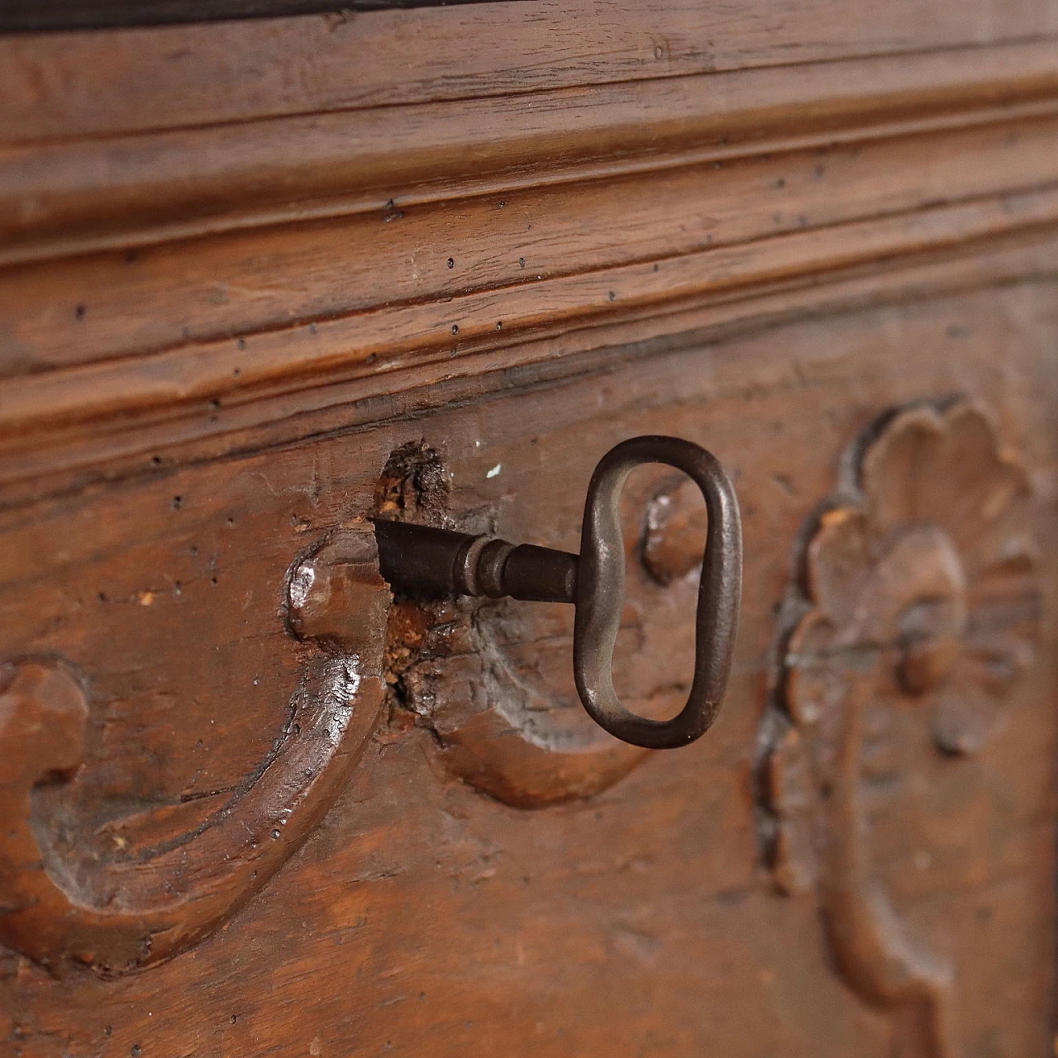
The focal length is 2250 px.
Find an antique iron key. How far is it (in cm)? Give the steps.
Position in the image: (597, 585)
Edges: (374, 531), (736, 617)
Size in pixels = sqrt((736 - 374)**2 + (617 - 531)**2) = 372 px
Real size ~ 4.8 cm
Depth = focal length * real size / size in pixels = 2250 * 4.8 / 372 = 29.0 cm
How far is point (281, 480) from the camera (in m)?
0.29
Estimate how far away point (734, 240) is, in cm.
33.3
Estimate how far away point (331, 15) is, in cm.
27.9
